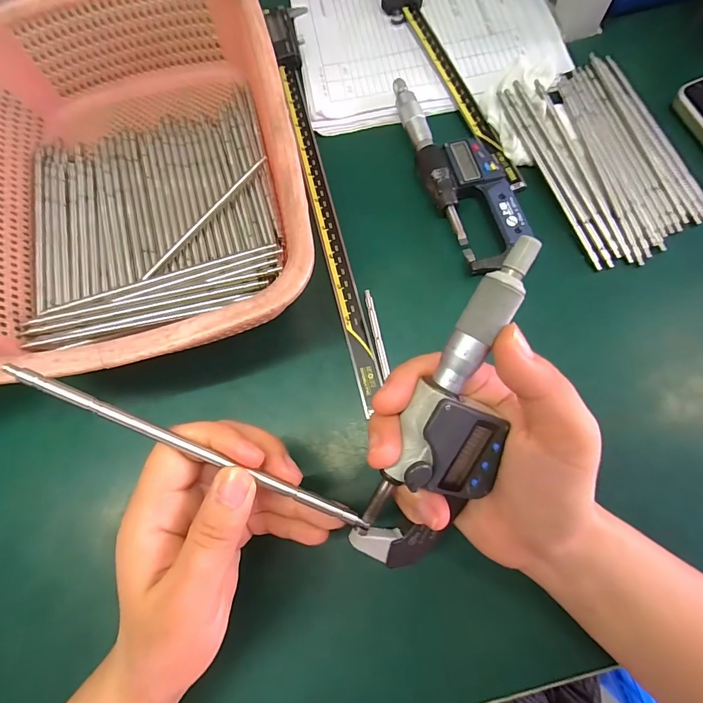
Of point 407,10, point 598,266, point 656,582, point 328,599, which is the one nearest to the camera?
point 656,582

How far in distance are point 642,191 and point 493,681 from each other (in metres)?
0.341

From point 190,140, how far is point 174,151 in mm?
15

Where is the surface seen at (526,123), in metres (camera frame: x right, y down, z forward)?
(0.135, -0.176, 0.309)

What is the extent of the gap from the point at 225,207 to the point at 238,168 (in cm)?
3.5

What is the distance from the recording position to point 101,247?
29.8 cm

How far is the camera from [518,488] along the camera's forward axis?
170mm

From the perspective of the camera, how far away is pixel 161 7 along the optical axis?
306 millimetres

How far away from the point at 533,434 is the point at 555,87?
302 mm

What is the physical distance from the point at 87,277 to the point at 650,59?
49.0 cm

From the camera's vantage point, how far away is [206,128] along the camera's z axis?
324 mm

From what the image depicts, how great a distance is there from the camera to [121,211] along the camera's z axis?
306 mm

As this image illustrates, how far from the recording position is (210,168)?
1.010 feet

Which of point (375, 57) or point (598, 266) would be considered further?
point (375, 57)

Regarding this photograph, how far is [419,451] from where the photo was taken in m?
0.170

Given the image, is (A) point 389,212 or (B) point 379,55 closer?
(A) point 389,212

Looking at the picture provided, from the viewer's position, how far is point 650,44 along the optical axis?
1.145ft

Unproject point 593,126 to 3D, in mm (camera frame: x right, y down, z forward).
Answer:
(188, -174, 310)

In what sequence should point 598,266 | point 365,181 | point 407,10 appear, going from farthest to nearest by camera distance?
point 407,10 → point 365,181 → point 598,266

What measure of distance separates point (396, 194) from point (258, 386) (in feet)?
0.594

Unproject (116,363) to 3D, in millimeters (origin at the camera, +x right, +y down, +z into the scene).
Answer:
(-123, 6, 210)

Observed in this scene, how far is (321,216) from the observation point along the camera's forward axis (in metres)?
0.306

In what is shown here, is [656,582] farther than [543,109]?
No
